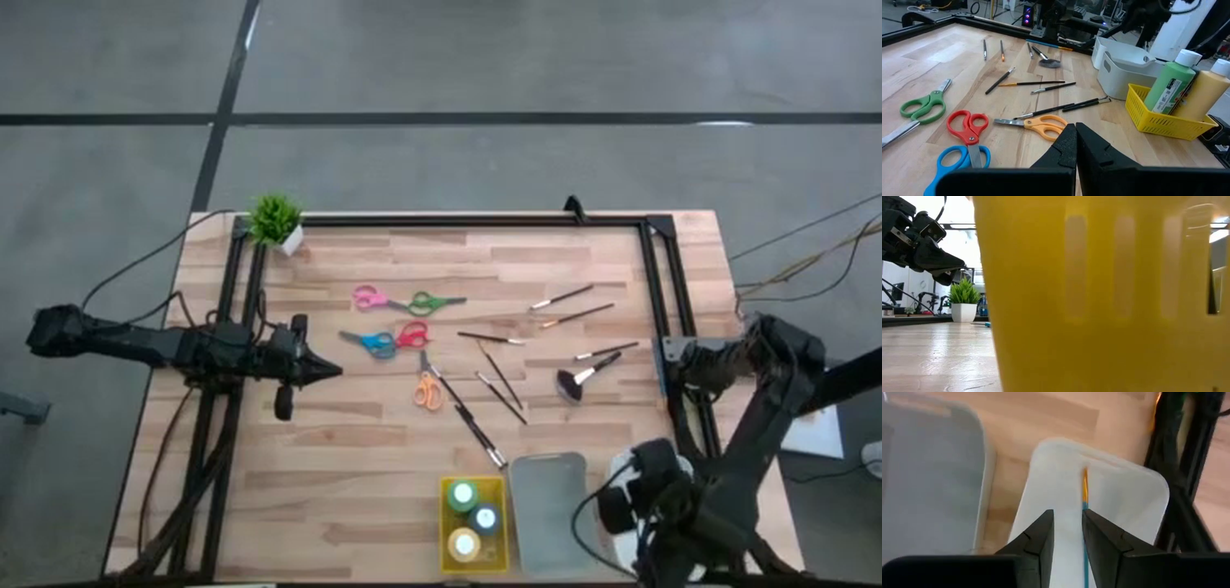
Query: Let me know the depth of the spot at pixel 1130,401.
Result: 250 mm
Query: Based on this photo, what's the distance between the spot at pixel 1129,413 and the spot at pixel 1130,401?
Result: 16 mm
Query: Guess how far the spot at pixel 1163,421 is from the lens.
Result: 238 mm
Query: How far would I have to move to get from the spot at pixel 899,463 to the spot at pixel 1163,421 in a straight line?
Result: 348 mm
